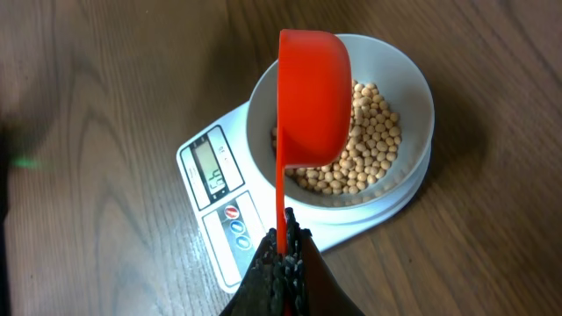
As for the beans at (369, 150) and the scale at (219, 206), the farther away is the scale.
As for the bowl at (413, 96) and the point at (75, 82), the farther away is the point at (75, 82).
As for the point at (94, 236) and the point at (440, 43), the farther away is the point at (94, 236).
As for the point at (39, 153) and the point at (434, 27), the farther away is the point at (39, 153).
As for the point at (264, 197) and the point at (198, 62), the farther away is the point at (198, 62).
